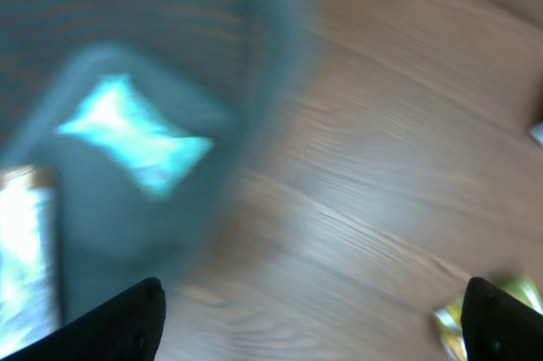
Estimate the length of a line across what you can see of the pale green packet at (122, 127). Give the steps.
Actual span ≈ 14.6 cm
Opposite edges: (85, 99), (184, 175)
Span in pixels = √((184 − 85)² + (175 − 99)²) = 125 px
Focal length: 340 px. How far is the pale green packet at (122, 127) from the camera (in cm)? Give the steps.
Distance = focal length × actual span / span in pixels = 340 × 14.6 / 125 = 39.7 cm
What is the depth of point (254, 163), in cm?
43.9
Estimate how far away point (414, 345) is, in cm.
44.1
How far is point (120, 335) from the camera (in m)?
0.075
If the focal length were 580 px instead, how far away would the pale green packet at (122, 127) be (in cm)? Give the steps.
Distance = focal length × actual span / span in pixels = 580 × 14.6 / 125 = 67.7 cm
